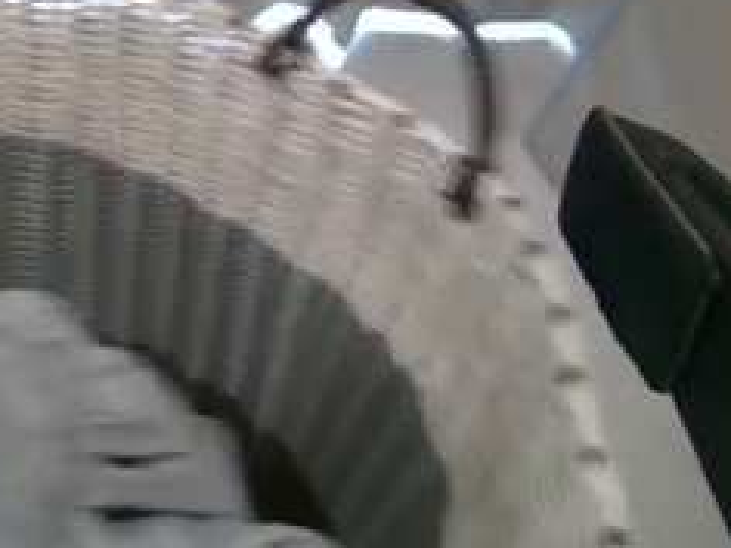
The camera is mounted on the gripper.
What's the distance from my viewpoint to pixel (193, 280)? Use mm. Tell me briefly. It's roughly 690 millimeters from the lens.
Check: pixel (308, 78) nearer than 900 millimeters to camera? yes
How far back from the lens is pixel (103, 366)? Use mm. Tell me briefly. 288 millimeters or so.
Give me the depth of pixel (639, 57). Use mm. Tell me briefly. Its depth is about 1231 millimeters.
Pixel (41, 32) closer than pixel (565, 388)? no
Depth of pixel (398, 360) from the viewer? Use mm. Tell me briefly. Depth: 575 millimeters.
Calculate the distance from pixel (308, 78) to pixel (565, 388). Use mm. Tell me briefly. I'd say 210 millimeters.
How far is pixel (193, 280) located from pixel (639, 57)? Use mm. Tell me briefly. Around 732 millimeters.
